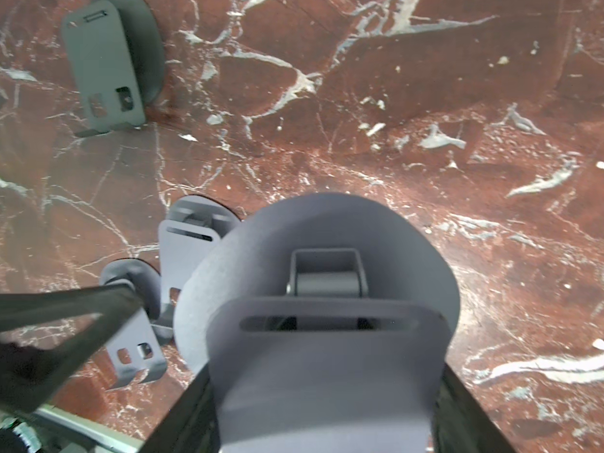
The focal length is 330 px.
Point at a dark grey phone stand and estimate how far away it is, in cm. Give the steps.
Pixel: (110, 33)
Endpoints: (71, 66), (163, 53)
Apparent span = sqrt((163 - 71)^2 + (66 - 53)^2) = 93 px
Actual span: about 7.1 cm
Depth = focal length * actual span / apparent span = 330 * 7.1 / 93 = 25.2 cm
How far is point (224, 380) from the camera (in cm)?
7.5
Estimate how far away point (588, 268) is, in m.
0.19
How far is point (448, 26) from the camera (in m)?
0.19
